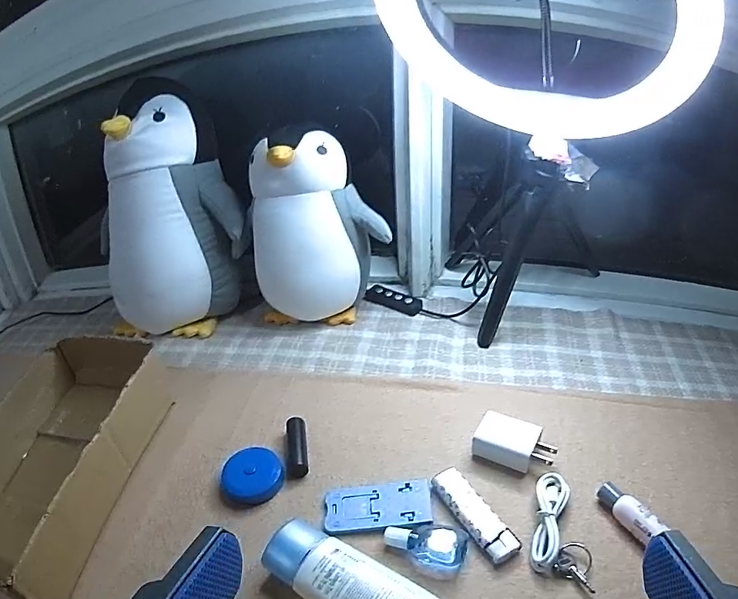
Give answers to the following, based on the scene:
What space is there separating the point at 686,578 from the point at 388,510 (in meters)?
0.262

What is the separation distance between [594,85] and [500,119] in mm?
136

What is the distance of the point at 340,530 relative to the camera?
300mm

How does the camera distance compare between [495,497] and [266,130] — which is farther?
[266,130]

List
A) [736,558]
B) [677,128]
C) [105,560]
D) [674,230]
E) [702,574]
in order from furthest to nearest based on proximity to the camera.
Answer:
[674,230] → [677,128] → [105,560] → [736,558] → [702,574]

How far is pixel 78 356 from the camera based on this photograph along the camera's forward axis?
1.502 ft

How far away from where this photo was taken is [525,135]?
0.430m

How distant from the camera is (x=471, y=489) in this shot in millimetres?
311

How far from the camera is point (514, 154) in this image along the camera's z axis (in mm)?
464

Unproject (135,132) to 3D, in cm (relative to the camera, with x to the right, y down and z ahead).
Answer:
(-25.3, -18.8, 44.7)

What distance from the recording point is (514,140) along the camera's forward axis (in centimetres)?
45.4

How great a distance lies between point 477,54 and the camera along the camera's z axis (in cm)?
44.3

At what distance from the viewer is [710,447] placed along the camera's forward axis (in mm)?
321

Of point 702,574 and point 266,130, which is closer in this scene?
point 702,574

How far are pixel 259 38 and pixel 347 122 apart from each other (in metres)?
0.149

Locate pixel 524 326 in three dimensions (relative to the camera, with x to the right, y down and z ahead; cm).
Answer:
(16.8, 2.6, 49.7)

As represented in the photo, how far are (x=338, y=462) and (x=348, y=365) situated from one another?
124 millimetres
